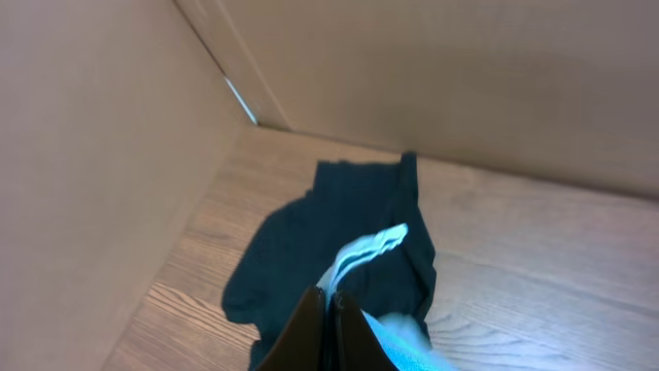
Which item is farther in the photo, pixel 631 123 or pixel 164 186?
pixel 164 186

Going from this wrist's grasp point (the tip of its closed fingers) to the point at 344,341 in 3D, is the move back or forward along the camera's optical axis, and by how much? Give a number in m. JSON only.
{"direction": "back", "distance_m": 0.031}

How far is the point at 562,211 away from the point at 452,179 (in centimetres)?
17.2

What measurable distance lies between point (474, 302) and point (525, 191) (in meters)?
0.21

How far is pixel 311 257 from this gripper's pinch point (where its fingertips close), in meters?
0.48

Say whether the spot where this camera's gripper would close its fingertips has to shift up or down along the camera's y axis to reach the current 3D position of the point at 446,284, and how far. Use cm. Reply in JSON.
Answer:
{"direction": "down", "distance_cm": 11.6}

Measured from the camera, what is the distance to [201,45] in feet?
1.96

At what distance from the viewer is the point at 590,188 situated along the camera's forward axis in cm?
52.0

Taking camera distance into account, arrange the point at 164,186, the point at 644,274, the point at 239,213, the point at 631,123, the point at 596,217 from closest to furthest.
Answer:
the point at 631,123, the point at 644,274, the point at 596,217, the point at 164,186, the point at 239,213

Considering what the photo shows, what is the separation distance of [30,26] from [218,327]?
477 millimetres

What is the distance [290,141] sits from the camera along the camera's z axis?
2.356 feet

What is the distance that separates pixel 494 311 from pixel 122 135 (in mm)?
610

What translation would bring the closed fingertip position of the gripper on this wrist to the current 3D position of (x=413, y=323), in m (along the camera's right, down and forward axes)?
(0.117, 0.158, 0.374)

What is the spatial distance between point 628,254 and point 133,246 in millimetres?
771

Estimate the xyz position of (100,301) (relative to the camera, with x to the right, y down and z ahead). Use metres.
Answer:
(-0.375, 0.187, 0.539)

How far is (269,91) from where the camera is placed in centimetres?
62.3

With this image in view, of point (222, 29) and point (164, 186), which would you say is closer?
point (222, 29)

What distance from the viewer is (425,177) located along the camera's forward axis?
1.979 feet

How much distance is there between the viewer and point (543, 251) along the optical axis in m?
0.50

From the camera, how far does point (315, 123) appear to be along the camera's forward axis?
0.66 meters

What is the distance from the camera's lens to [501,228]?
0.53m

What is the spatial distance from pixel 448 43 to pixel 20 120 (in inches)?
19.89

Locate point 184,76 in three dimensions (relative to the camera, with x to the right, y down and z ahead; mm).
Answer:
(-256, -192, 582)

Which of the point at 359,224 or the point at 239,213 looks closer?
the point at 359,224

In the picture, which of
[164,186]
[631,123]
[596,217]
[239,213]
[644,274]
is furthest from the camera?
[239,213]

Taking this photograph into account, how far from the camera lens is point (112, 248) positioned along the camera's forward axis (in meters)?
0.54

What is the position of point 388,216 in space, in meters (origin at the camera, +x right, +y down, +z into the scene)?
(0.095, 0.050, 0.556)
